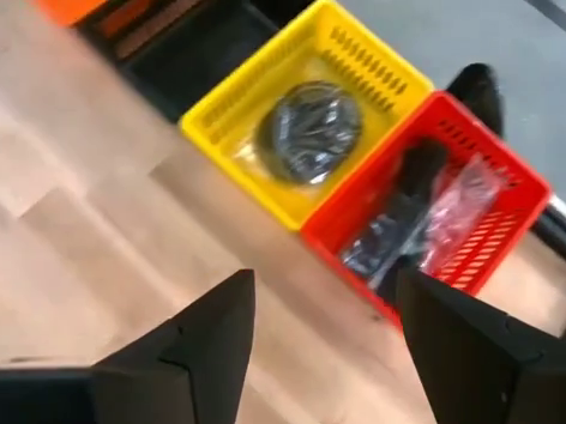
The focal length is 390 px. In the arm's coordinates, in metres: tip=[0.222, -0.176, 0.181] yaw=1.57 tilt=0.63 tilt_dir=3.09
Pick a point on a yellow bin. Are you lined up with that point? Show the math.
Yellow bin: at (324, 48)
Spot straight below the gripper: (299, 307)
Offset right in the picture ≈ 0.019 m
Offset up in the picture ≈ 0.209 m
Picture right, in the arm's axes = (cos(yaw), sin(yaw)) = (cos(1.57), sin(1.57)) = (0.001, 1.000)
Picture up, in the arm's axes = (-sin(yaw), cos(yaw)) = (-1.000, 0.001)
Move = offset right * picture right + offset up * picture up = 0.019 * (0.001, 1.000) + 0.209 * (-1.000, 0.001) = (-0.209, 0.019) m
Goal = tip + move = (0.222, -0.176) + (-0.209, 0.019) = (0.013, -0.157) m
Length of the move = sqrt((-0.209)^2 + 0.019^2) = 0.210 m
Lined up (within 0.02 m)? 0.210 >= 0.02, so no
